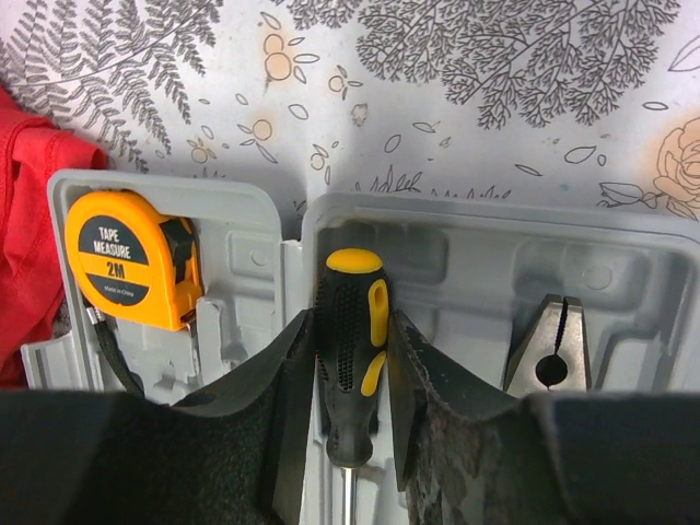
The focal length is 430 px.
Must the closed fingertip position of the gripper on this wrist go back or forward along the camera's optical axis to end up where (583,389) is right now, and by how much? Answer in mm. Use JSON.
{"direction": "back", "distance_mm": 20}

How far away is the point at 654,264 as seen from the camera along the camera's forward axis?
129mm

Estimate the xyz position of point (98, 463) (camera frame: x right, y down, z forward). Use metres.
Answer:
(-0.019, 0.014, 0.031)

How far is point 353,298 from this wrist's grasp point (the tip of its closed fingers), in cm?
1.7

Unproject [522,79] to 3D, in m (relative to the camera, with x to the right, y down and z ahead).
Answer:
(0.051, -0.057, 0.130)

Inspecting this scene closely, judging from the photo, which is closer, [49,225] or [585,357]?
[585,357]

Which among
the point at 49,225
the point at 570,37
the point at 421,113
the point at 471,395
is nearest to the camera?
the point at 471,395

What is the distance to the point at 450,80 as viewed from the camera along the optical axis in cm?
13.7

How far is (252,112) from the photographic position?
16.6 centimetres

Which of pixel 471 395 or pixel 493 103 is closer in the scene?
pixel 471 395

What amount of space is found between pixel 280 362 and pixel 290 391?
0.01 metres

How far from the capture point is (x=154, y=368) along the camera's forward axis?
0.20 metres

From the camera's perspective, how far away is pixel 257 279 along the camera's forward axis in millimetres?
182

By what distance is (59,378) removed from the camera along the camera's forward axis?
222 mm

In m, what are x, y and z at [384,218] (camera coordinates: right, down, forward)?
(0.010, -0.017, 0.146)

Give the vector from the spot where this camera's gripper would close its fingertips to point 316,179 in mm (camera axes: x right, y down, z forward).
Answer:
(-14, -52, 15)

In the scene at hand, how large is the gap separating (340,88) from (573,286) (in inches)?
4.04

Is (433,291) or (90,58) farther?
(90,58)

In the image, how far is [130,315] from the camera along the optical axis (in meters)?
0.18

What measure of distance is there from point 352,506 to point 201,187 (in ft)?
0.46

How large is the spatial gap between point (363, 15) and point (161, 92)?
9.3 centimetres

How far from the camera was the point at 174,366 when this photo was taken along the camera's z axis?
200 mm

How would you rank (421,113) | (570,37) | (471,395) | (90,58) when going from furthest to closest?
(90,58)
(421,113)
(570,37)
(471,395)

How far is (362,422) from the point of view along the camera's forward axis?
0.15m

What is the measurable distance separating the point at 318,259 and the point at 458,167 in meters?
0.06

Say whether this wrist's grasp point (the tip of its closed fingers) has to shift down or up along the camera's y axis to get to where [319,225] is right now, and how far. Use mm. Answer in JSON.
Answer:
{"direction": "up", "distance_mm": 33}

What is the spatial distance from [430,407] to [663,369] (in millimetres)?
110
